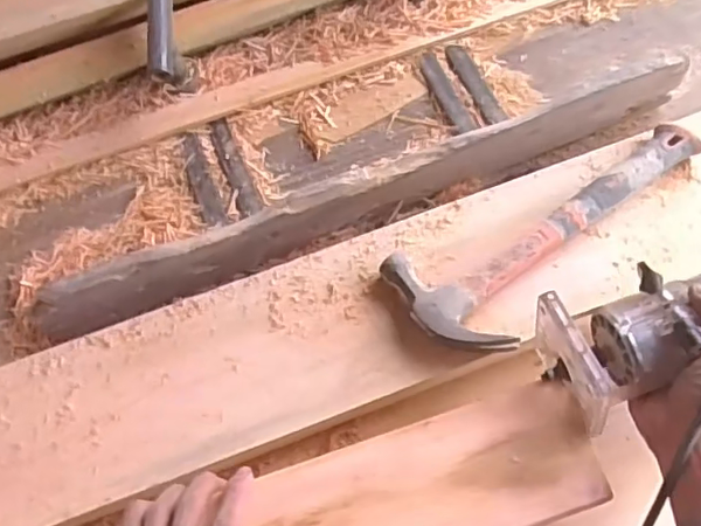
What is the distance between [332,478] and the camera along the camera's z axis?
0.476 meters

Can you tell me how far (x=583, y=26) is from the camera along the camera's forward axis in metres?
0.777

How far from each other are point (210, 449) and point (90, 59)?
17.60 inches

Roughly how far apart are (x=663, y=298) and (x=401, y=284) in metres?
0.215

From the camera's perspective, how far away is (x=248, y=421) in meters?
0.565

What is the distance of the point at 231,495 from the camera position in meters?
0.466

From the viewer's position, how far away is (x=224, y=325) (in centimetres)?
60.3

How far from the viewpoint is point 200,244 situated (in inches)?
23.74

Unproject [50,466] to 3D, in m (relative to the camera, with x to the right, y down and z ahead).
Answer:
(-0.254, 0.173, 0.560)

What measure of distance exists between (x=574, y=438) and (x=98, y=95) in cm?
61.5

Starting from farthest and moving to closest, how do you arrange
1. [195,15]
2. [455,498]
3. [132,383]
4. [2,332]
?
[195,15]
[2,332]
[132,383]
[455,498]

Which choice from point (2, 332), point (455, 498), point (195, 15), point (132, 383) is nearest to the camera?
point (455, 498)

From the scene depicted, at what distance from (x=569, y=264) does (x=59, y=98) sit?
581 mm

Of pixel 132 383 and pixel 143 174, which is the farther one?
pixel 143 174

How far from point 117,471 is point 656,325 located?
44.3 centimetres

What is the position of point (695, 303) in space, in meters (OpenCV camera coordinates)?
(0.245, 0.029, 0.465)

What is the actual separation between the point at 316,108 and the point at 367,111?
0.192ft

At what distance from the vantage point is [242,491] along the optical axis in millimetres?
470

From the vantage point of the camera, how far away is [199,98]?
2.469 feet

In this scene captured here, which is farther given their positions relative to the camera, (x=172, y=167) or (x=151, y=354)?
(x=172, y=167)

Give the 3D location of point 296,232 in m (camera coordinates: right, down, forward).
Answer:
(-0.053, -0.030, 0.640)

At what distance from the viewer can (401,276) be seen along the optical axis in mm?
588

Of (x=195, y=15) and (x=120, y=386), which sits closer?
(x=120, y=386)
